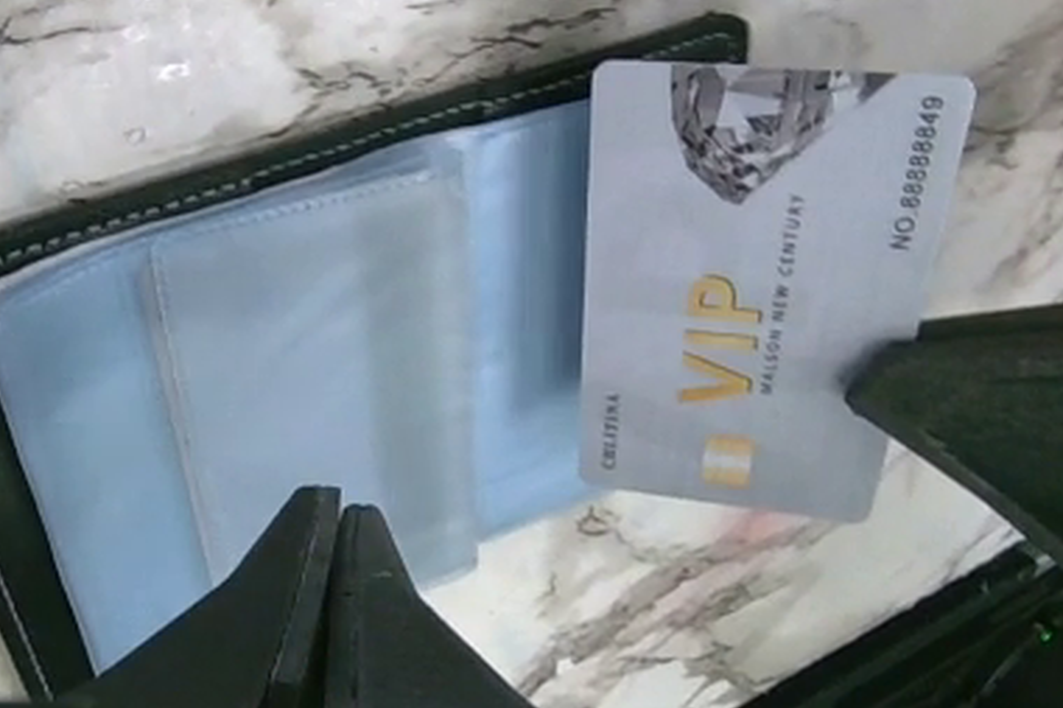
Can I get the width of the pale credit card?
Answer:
Around 5.4 centimetres.
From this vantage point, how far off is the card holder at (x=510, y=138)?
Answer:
Around 18.3 centimetres.
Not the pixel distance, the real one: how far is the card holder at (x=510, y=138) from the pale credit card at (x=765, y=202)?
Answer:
Around 4.2 centimetres.
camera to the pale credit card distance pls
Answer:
Around 17.2 centimetres.
